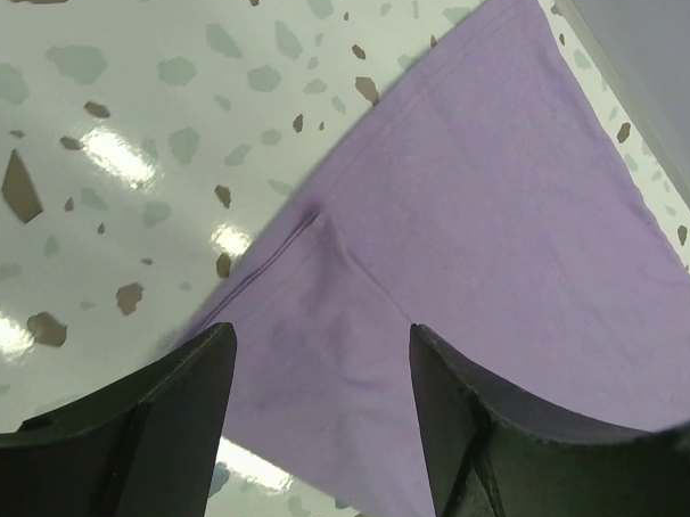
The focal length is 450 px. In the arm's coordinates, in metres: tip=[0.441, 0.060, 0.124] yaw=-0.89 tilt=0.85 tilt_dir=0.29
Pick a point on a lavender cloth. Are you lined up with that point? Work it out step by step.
Lavender cloth: pixel (486, 211)
Where the gripper would land if lowered vertically: (249, 289)
Error right in the image ~ 0.169 m
Error up in the image ~ 0.047 m
Image right, in the arm's axes = (cos(yaw), sin(yaw)) = (cos(-0.89), sin(-0.89)) = (0.629, -0.777)
Image up, in the arm's axes = (-sin(yaw), cos(yaw)) = (0.777, 0.629)
Move = error right * image right + error up * image up = 0.169 * (0.629, -0.777) + 0.047 * (0.777, 0.629) = (0.143, -0.102) m
New position = tip + move = (0.441, 0.060) + (0.143, -0.102) = (0.584, -0.042) m
Length of the move = sqrt(0.143**2 + (-0.102)**2) = 0.176 m
Lined up (within 0.02 m)? 0.176 >= 0.02, so no
